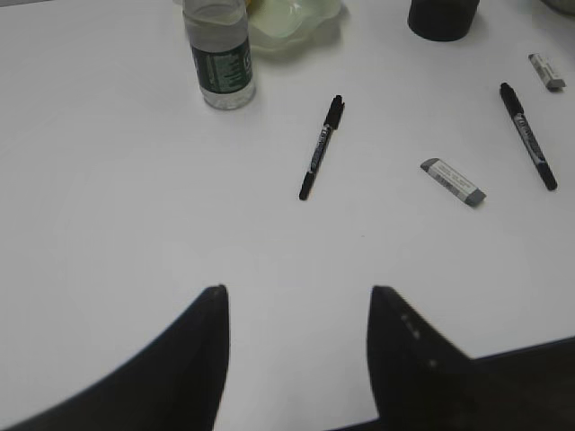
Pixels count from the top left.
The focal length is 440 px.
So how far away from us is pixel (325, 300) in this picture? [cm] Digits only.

36.1

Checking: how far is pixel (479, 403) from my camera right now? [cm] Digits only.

6.8

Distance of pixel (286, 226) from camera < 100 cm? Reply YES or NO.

YES

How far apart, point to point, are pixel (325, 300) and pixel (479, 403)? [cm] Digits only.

29.8

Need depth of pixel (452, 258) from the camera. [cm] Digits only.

38.1

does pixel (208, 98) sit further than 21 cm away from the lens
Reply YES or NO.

YES

